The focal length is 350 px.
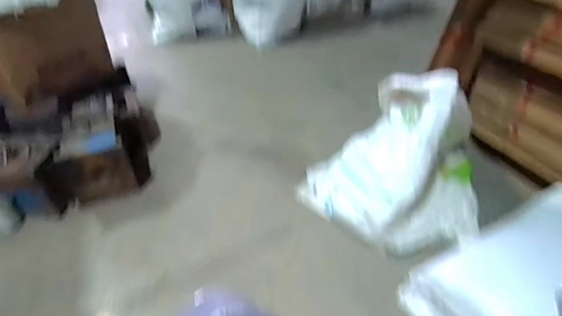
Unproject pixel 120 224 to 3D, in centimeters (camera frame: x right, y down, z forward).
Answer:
(-77.9, 32.3, 170.0)

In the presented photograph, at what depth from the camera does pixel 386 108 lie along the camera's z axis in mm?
1806

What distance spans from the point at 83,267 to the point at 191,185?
61.3 centimetres

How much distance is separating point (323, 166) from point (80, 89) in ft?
4.748

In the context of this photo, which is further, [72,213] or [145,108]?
[145,108]

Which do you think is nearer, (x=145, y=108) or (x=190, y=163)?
(x=190, y=163)

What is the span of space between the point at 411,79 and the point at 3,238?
6.750 feet

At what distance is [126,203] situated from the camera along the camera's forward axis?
1799 millimetres

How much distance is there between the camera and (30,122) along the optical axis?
74.67 inches

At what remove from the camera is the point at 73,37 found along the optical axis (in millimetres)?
1841

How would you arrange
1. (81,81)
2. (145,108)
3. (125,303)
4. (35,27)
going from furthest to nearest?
(145,108)
(81,81)
(35,27)
(125,303)

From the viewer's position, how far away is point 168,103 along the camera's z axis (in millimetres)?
2375

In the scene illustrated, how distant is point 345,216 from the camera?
1534 millimetres

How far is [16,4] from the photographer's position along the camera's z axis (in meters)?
1.482

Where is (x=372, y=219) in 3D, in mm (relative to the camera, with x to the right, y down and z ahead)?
(380, 256, 1456)

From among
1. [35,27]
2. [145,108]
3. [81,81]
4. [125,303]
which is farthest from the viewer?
[145,108]

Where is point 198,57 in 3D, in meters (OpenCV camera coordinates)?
(-0.578, -0.708, 2.459)

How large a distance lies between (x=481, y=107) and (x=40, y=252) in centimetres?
229.1

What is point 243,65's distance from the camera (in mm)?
2475

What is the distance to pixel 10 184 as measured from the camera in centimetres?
158.2

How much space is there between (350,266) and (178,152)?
119.1 cm

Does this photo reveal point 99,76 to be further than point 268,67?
No

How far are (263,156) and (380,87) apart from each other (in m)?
0.755
